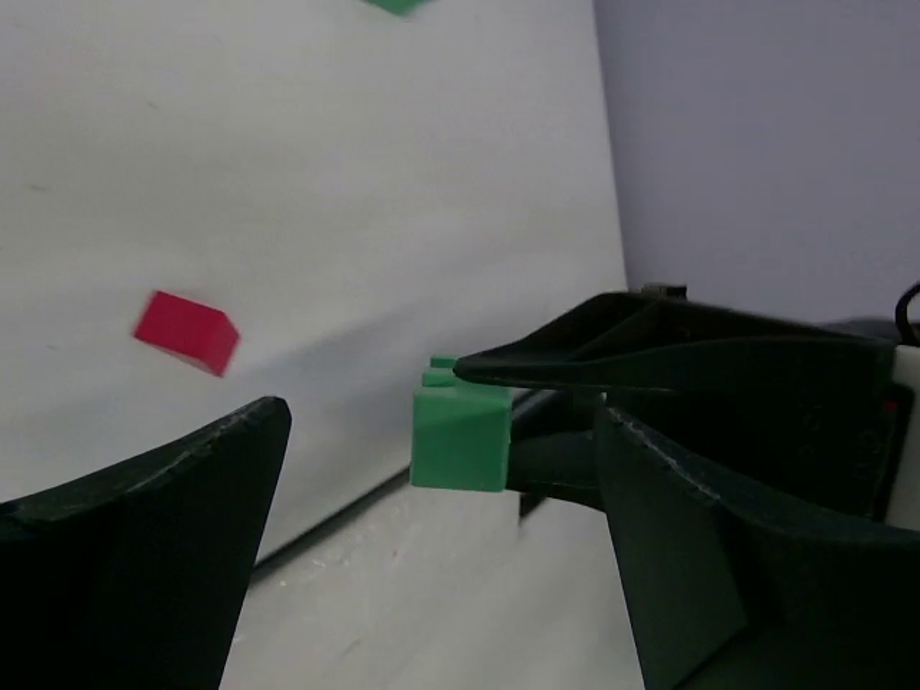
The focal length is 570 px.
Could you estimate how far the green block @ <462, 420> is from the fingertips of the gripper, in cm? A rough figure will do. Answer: 2 cm
